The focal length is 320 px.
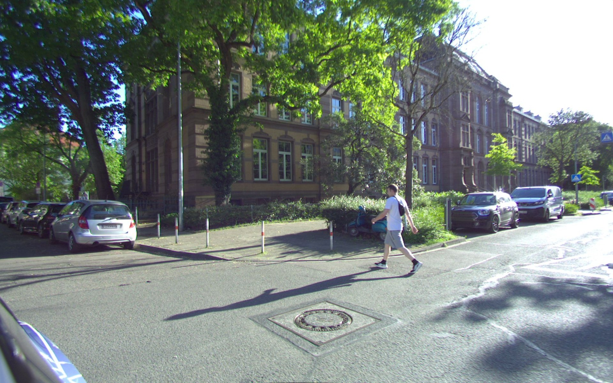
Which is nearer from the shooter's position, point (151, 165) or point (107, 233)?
point (107, 233)

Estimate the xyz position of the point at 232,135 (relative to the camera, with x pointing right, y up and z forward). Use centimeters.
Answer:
(-356, 278, 1647)

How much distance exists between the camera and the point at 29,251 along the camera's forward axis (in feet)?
31.7

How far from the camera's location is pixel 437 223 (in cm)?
1021

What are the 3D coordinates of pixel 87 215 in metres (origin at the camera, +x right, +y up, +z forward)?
(-6.37, -0.74, 9.49)

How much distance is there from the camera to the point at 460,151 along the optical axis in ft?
126

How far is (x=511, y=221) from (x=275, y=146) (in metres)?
15.3

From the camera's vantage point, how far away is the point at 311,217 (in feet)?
55.0

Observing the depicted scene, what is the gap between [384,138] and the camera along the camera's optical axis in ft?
69.1

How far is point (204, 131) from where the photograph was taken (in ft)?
53.6

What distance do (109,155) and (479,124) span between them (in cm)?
6150

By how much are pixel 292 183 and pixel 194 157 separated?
785 cm

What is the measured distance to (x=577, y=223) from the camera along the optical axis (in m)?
13.6

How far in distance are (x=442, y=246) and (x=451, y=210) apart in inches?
89.9

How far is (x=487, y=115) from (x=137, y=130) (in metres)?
48.0

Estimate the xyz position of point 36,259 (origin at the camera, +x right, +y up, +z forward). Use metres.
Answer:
(-6.81, -1.74, 8.18)

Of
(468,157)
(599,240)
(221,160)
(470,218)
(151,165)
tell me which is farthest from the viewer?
(468,157)

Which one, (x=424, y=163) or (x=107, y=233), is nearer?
(x=107, y=233)

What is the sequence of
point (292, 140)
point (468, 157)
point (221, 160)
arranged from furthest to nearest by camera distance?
1. point (468, 157)
2. point (292, 140)
3. point (221, 160)

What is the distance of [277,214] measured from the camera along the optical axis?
15719 mm

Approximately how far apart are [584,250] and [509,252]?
178 cm

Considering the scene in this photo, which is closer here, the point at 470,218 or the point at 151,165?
the point at 470,218

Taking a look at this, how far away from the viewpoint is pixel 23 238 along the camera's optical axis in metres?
12.8
